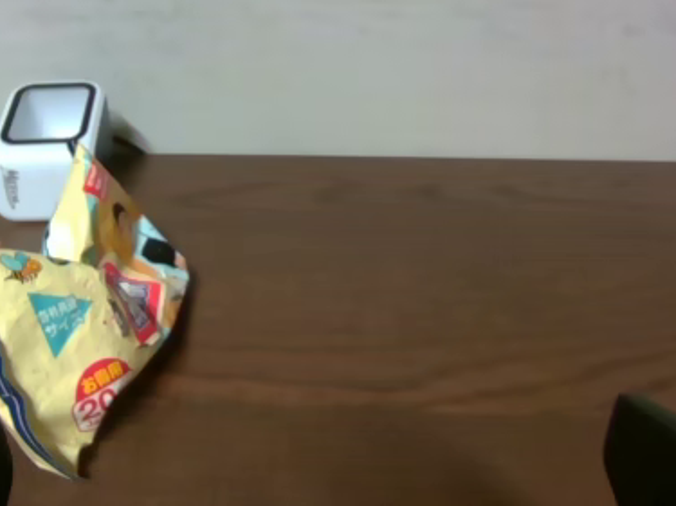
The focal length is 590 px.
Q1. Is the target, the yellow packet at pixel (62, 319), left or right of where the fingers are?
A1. For the yellow packet at pixel (62, 319), it's left.

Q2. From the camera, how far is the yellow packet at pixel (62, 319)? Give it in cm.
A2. I'd say 27 cm.

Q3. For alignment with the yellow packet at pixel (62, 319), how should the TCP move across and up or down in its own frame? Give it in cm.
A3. The gripper should go 11 cm to the left and 7 cm down.

